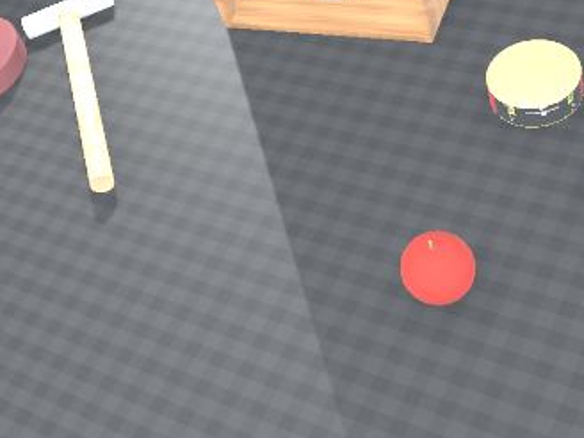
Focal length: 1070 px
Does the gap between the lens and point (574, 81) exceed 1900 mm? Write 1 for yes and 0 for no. 0
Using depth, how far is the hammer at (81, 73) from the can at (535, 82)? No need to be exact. I get 495 mm.
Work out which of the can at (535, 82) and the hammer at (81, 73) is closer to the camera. The closer one is the can.
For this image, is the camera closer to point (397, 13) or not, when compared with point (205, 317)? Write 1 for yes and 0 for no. 0
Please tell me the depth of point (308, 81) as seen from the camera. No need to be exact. 1100 mm from the camera.
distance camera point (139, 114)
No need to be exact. 1137 mm.
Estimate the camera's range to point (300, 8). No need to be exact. It's roughly 1161 mm from the lens.
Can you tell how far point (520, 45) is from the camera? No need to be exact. Its depth is about 1004 mm.
